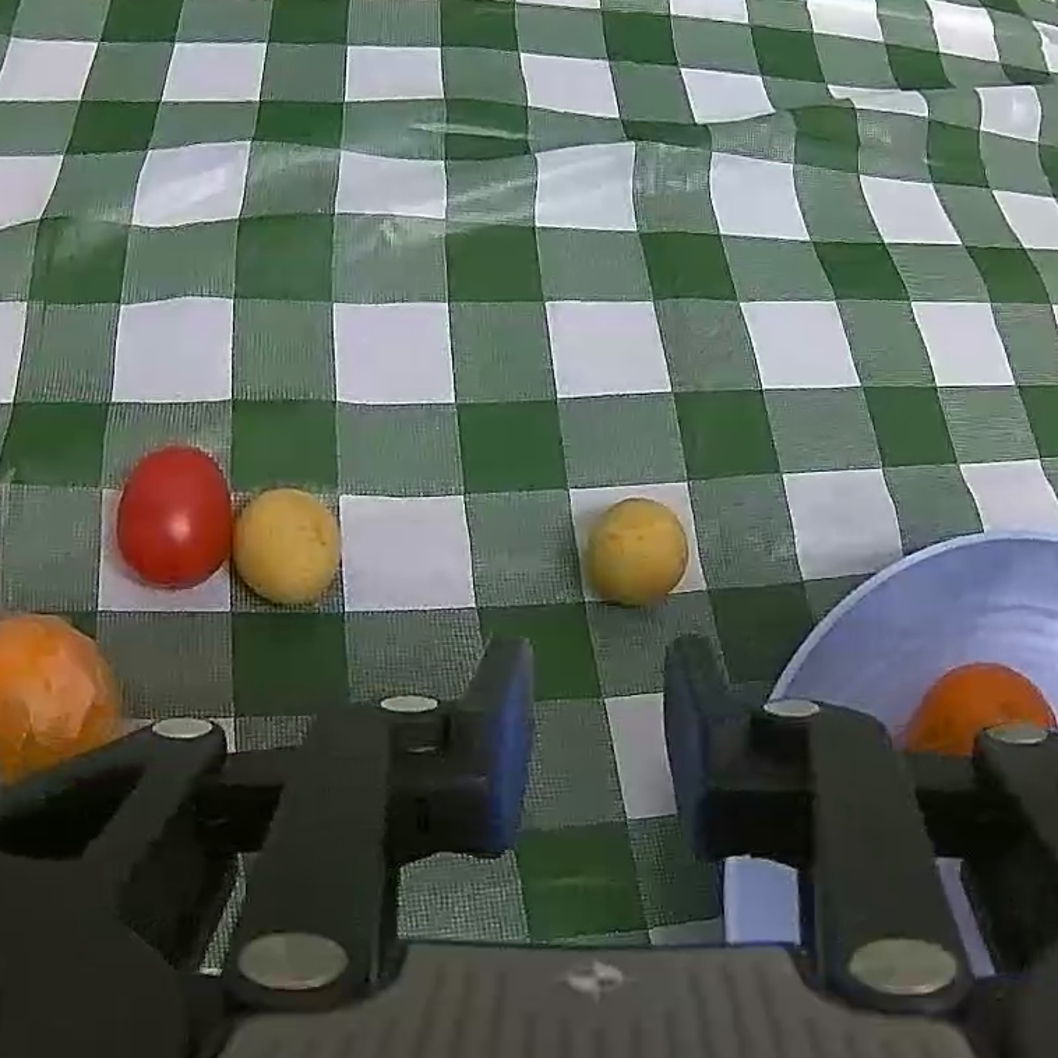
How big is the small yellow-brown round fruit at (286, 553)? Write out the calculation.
True span ≈ 2.8 cm
Edge pixels: (286, 487), (286, 605)
Span in pixels = 605 − 487 = 118 px
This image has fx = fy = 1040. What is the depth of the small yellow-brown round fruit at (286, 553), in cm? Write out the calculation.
Depth = focal length × true span / span in pixels = 1040 × 2.8 / 118 = 24.7 cm
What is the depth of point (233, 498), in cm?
25.0
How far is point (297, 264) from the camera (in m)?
0.290
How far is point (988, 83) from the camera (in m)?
0.417
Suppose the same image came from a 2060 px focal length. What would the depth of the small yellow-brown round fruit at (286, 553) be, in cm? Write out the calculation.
Depth = focal length × true span / span in pixels = 2060 × 2.8 / 118 = 48.9 cm
